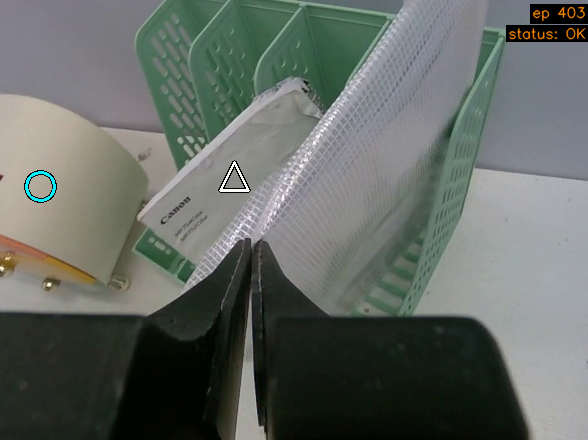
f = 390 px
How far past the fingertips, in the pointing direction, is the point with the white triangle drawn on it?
0.143 metres
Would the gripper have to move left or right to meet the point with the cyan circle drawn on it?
Left
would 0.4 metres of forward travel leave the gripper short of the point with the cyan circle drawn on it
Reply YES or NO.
NO
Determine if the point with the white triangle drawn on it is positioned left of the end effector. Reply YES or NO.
YES
